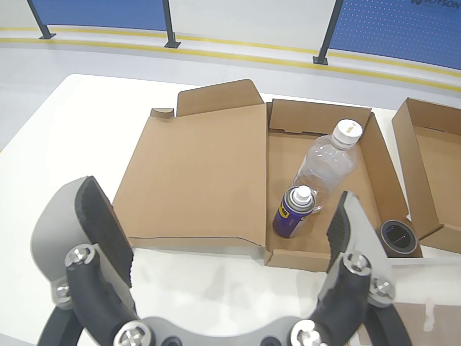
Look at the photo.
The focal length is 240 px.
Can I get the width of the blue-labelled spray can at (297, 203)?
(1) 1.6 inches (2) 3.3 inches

1

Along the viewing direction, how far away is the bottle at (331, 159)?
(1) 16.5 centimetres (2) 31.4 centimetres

2

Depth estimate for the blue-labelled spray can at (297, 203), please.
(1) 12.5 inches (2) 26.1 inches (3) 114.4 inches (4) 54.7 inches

1

